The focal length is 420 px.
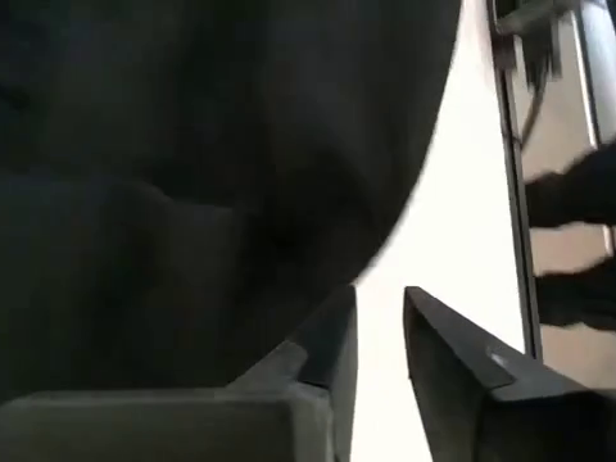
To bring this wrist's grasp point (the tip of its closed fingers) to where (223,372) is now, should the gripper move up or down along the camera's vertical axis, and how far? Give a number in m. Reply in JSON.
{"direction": "down", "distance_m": 0.037}

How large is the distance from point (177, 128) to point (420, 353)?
14.2cm

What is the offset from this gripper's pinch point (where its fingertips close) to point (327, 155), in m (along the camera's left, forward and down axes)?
(0.009, 0.085, -0.055)

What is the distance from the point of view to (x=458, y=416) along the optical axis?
0.065 meters

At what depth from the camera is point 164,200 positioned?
17.1 cm

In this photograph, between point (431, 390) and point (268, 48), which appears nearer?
point (431, 390)

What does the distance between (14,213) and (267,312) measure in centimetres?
9.8

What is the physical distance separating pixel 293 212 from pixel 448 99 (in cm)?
13.7

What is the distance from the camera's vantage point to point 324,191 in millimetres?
194

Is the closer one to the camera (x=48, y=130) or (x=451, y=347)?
(x=451, y=347)

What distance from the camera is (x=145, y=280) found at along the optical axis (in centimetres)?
16.2

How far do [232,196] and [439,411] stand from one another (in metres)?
0.133

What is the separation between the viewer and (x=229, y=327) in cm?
17.3

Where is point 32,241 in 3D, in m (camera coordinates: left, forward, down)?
(0.095, 0.150, 0.004)

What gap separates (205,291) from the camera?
17.0cm

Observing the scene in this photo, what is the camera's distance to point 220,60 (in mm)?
187

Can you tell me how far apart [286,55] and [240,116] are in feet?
0.118

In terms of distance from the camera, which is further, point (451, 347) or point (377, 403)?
point (377, 403)

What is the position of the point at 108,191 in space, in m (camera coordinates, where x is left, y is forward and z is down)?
(0.075, 0.163, -0.015)

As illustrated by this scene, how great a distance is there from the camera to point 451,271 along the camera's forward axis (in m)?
0.237

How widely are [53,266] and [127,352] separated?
4.0cm

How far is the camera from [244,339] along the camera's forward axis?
0.176 m

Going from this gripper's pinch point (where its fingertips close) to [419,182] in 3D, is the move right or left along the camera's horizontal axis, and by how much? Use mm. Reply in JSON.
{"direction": "right", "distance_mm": 45}

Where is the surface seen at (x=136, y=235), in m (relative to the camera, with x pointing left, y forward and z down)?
(0.064, 0.162, 0.002)

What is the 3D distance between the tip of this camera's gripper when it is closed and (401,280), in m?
0.119
